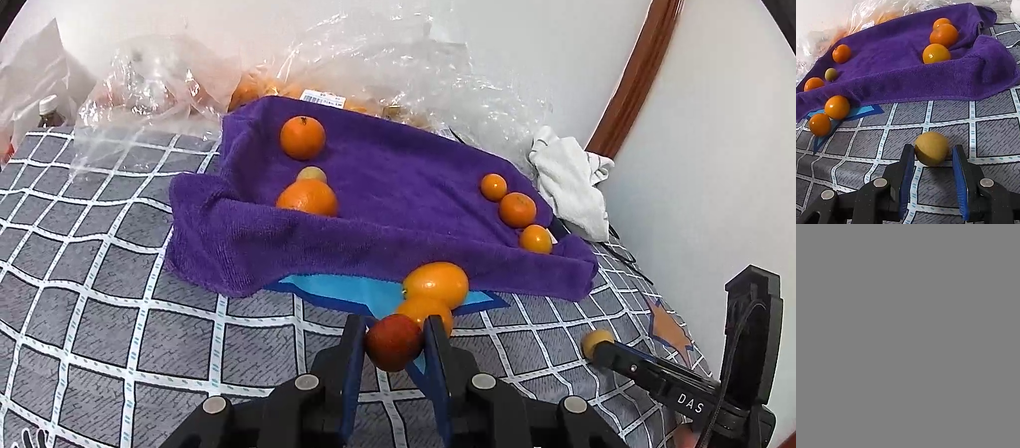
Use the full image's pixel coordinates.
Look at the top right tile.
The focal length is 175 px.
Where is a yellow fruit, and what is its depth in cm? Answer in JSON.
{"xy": [931, 148], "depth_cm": 11.8}
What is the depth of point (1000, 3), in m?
0.319
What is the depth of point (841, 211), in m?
0.063
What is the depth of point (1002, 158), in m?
0.119
